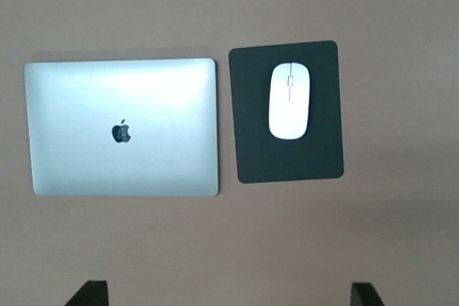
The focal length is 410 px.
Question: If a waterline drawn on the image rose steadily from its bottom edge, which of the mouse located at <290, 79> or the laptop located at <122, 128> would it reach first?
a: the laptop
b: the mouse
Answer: a

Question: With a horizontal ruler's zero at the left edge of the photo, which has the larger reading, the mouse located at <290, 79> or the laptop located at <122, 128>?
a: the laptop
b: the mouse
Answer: b

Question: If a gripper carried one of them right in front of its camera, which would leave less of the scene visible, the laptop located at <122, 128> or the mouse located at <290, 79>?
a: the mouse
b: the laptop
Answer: b

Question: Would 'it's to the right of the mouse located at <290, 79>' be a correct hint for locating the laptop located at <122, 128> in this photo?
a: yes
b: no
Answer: b

